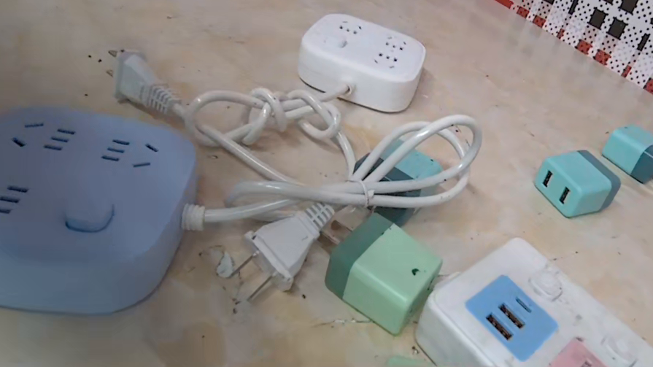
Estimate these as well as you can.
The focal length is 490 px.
To pick up the teal plug at pixel <578, 184>, how wide is it across? I need it in inches. A rough figure will do.
=> Approximately 2 inches.
Is the breadth of the green plug at pixel <384, 270> smaller than 1 inch?
=> No.
How far is the teal plug at pixel <578, 184> from me, looking through this camera? I need it in inches. A rough figure will do.
=> Approximately 13 inches.
What's the depth to the green plug at pixel <384, 270>? I need it in inches. A rough figure will do.
=> Approximately 9 inches.
How far is the teal plug at pixel <578, 184> away from the green plug at pixel <384, 270>? I need it in inches. A rough figure will do.
=> Approximately 7 inches.
